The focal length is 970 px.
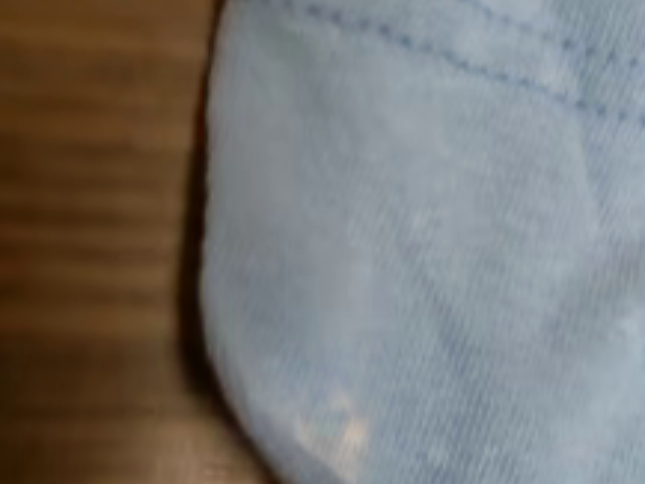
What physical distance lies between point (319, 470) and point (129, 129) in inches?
1.52

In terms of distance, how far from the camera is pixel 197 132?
0.099 m

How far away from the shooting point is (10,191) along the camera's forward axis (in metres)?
0.094

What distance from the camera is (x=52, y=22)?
0.097m

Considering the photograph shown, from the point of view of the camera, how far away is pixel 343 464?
0.317 feet

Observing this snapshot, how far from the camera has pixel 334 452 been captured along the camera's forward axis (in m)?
0.097

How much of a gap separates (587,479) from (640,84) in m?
0.045

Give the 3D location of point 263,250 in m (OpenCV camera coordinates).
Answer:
(-0.006, 0.001, 0.097)

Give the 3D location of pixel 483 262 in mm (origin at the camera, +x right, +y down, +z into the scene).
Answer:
(17, 2, 103)

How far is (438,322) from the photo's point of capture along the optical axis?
0.332ft

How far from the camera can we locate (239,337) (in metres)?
0.096

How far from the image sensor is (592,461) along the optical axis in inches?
4.07

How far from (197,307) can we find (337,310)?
1.4 centimetres

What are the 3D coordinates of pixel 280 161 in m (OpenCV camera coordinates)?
(-0.004, -0.008, 0.099)

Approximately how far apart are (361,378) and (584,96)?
0.041 m

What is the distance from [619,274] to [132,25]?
58 mm

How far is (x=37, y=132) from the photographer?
0.095 meters
